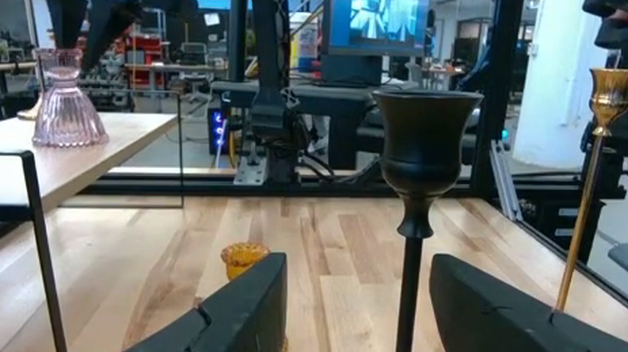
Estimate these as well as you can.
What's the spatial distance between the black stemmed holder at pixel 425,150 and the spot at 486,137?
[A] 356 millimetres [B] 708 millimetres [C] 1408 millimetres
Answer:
[B] 708 millimetres
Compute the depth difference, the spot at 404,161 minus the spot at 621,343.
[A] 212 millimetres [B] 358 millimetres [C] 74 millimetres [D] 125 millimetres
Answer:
[C] 74 millimetres
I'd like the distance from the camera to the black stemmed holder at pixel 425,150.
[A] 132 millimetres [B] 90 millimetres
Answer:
[A] 132 millimetres
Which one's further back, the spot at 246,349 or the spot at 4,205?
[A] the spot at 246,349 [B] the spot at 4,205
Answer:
[B] the spot at 4,205
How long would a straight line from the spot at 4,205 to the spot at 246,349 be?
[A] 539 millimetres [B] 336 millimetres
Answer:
[B] 336 millimetres
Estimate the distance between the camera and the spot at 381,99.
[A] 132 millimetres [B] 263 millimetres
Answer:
[A] 132 millimetres
